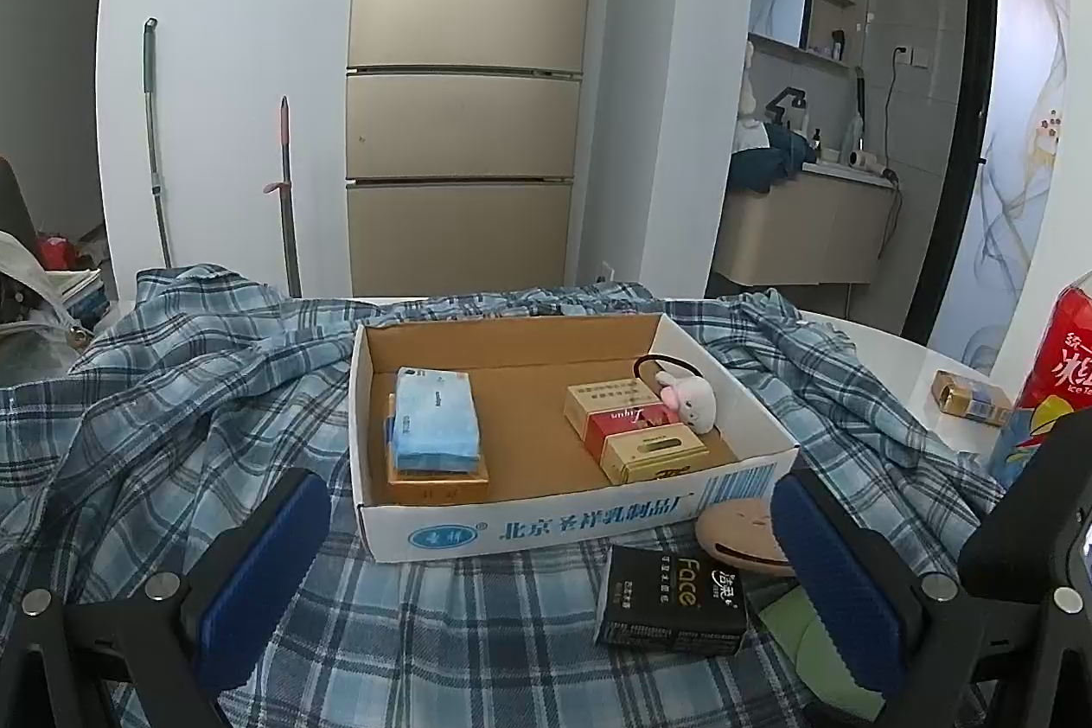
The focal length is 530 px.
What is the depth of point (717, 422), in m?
0.353
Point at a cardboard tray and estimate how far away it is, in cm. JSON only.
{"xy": [553, 522], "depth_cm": 23.8}
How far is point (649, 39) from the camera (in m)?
1.306
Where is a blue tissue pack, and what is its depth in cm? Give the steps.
Pixel: (434, 423)
Edges: (395, 420), (477, 421)
Span in the image = √((477 − 395)² + (421 − 420)²) = 82 px
True span ≈ 4.2 cm
Depth = focal length × true span ÷ span in the image = 530 × 4.2 ÷ 82 = 27.1 cm
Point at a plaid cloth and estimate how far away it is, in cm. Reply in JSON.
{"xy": [467, 686], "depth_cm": 17.5}
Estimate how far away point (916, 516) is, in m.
0.269
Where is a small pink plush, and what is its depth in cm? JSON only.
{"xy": [689, 399], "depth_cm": 33.3}
